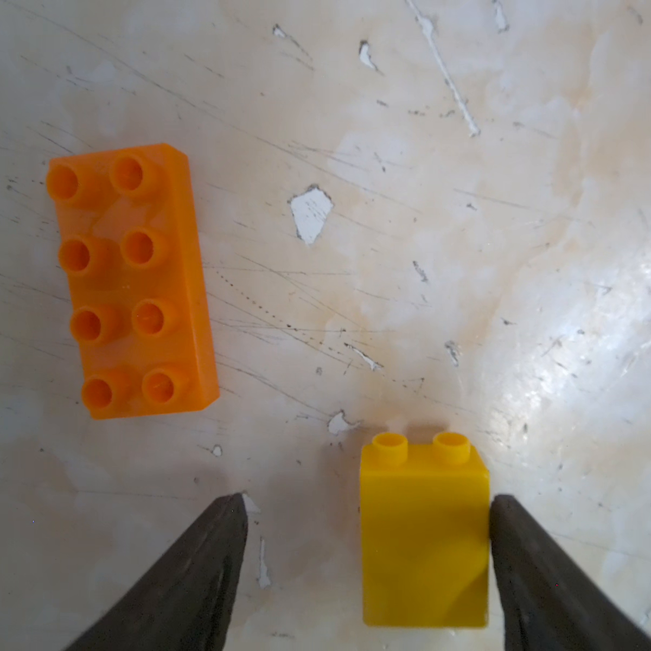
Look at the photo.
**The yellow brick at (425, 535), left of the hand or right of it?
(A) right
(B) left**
A

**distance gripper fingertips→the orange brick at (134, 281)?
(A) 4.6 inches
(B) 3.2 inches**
B

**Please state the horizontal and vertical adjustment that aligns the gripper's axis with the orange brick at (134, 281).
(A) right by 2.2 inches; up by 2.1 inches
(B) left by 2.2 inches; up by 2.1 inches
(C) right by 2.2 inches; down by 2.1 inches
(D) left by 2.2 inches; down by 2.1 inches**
B

